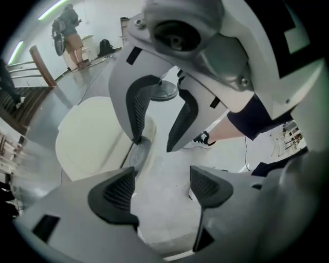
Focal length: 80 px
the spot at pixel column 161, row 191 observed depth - 394 mm.
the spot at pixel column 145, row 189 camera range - 393 mm.
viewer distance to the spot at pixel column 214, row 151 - 555 mm.
